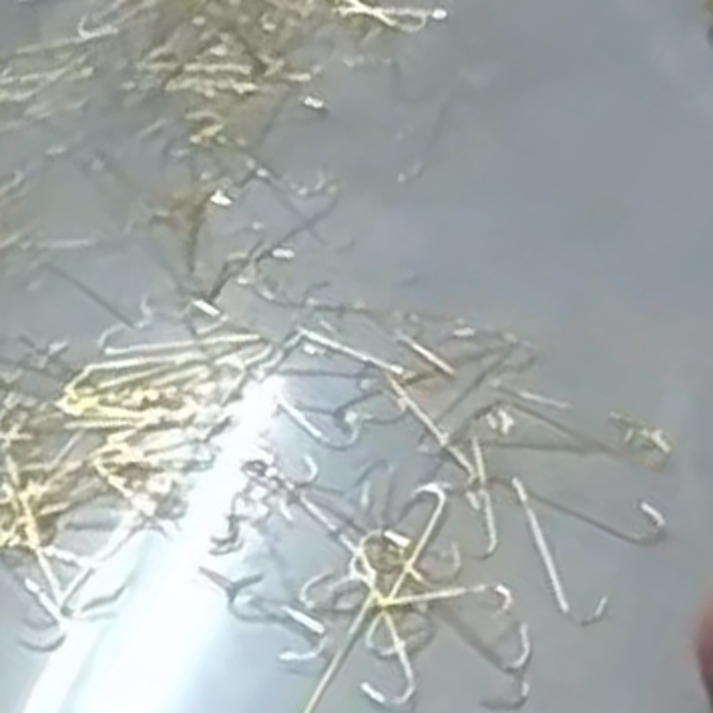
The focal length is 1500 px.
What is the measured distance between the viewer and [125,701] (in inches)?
17.25

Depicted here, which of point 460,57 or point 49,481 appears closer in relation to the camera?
point 49,481

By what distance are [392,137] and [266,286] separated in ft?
0.38

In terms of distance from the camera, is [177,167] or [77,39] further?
[77,39]

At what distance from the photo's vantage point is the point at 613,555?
46.8cm

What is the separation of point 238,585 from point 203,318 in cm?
12.6

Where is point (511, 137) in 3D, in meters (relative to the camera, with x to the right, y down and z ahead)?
(0.066, -0.094, 0.636)

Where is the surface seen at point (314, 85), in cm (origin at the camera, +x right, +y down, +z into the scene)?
(-1.9, -12.3, 67.7)

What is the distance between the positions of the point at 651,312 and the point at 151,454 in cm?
18.6

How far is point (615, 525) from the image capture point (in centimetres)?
47.6

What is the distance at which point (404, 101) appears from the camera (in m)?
0.67

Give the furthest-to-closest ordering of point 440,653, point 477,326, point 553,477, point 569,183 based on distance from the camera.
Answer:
point 569,183, point 477,326, point 553,477, point 440,653

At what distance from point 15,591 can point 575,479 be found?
181 mm

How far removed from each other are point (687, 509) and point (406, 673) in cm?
10.8

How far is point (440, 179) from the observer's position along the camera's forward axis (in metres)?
0.62

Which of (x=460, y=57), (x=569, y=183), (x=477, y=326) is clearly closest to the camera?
(x=477, y=326)

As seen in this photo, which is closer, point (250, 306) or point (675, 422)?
point (675, 422)

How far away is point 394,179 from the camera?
620mm

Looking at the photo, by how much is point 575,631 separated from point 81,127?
0.33m

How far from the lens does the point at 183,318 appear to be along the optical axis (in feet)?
1.83

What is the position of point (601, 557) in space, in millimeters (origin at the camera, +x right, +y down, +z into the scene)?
(76, 62, 468)

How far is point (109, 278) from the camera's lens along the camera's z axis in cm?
58.0

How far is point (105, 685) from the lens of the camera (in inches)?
17.41
